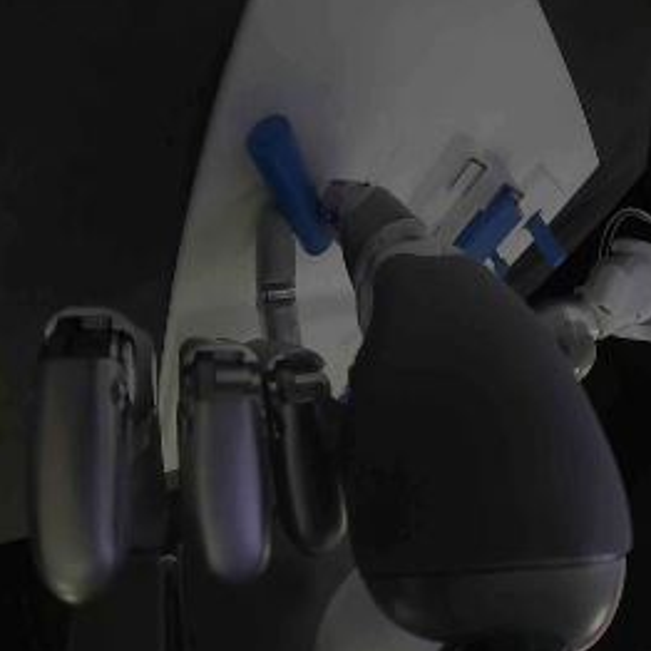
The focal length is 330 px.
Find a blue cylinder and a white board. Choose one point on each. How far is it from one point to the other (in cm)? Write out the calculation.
Blue cylinder: pixel (274, 150), depth ≈ 9.7 cm
White board: pixel (391, 13), depth ≈ 9.2 cm
Offset in the image plane ≈ 5.2 cm
Depth offset = 9.7 − 9.2 = 0.5 cm
Straight-line distance = √(offset in the image plane² + depth offset²) = √(5.2² + 0.5²) = 5.2 cm
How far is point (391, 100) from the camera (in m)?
0.118
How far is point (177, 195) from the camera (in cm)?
10.5
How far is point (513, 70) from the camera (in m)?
0.137
